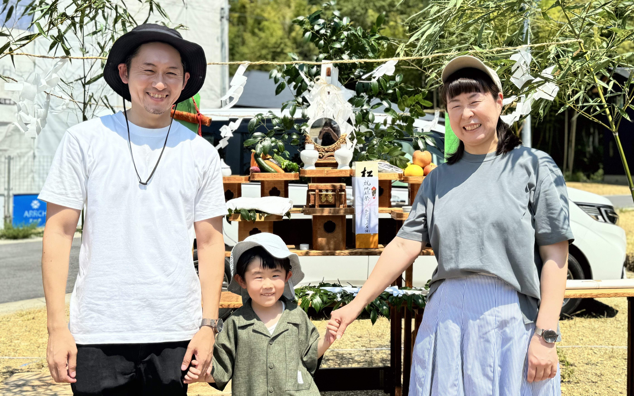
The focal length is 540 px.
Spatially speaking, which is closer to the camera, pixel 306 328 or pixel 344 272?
pixel 306 328

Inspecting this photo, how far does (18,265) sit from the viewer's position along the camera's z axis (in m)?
7.54

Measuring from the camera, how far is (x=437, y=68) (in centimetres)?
329

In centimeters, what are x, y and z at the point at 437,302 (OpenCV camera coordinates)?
(38, 33, 172)

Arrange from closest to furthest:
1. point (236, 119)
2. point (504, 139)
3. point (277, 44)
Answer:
1. point (504, 139)
2. point (236, 119)
3. point (277, 44)

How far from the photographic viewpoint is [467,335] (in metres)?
1.65

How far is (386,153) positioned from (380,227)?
456 millimetres

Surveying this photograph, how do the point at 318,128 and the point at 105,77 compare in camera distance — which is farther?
the point at 318,128

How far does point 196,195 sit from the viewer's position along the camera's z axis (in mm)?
1605

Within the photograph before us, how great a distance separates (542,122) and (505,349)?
18.7 meters

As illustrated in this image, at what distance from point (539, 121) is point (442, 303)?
2.15 m

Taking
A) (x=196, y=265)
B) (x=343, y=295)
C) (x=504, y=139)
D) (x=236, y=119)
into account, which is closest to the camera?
(x=504, y=139)

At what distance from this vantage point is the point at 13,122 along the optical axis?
2.49 metres

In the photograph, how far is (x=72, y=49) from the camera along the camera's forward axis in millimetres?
7914

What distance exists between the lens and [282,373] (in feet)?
5.97

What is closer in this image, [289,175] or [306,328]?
[306,328]

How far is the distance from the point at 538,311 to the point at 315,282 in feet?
10.5

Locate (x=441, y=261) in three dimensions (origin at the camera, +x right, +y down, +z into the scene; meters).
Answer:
(0.38, 0.19, 1.67)

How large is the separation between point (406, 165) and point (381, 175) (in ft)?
1.32

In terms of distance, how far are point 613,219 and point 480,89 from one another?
384cm

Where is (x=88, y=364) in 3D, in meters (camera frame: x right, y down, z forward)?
(-0.63, 0.46, 1.49)

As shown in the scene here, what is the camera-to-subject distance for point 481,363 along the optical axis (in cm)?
162

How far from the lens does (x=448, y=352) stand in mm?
1658
